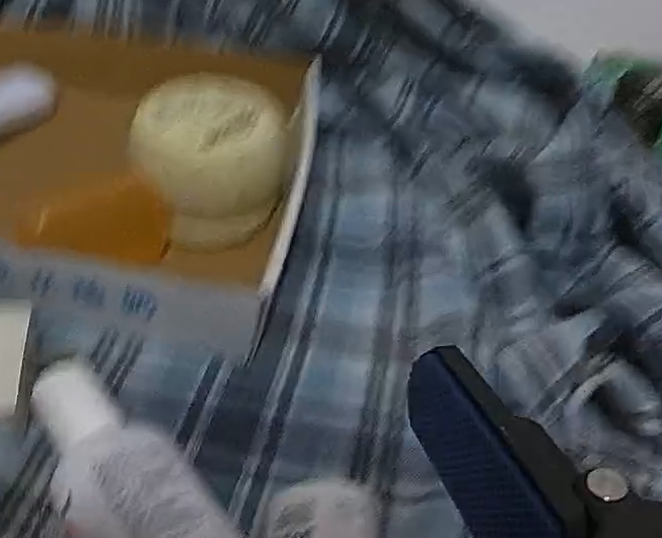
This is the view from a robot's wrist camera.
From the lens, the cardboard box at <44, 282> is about 8 inches away.
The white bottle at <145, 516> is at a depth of 5 inches.
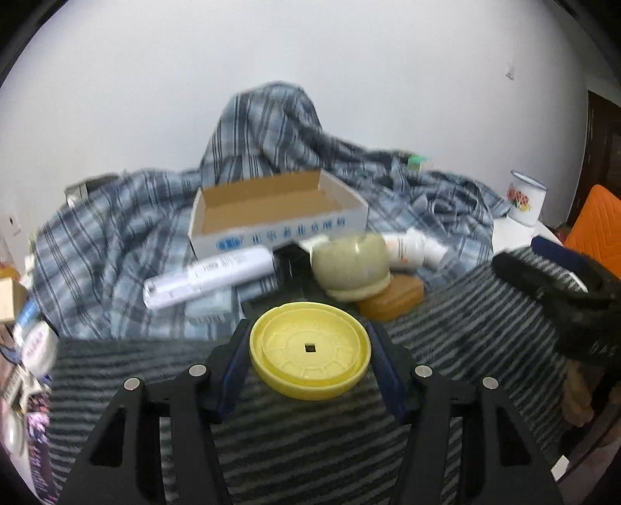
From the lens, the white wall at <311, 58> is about 17 inches away.
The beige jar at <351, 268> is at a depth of 8 inches.
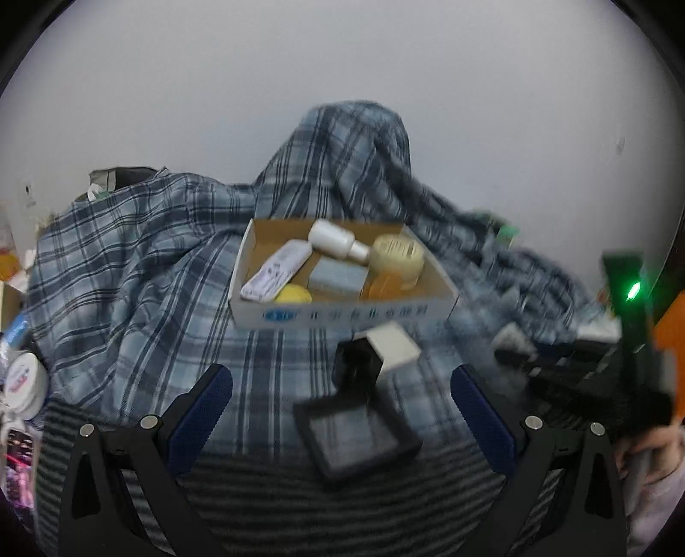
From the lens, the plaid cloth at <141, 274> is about 10 inches away.
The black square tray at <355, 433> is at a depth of 7 inches.
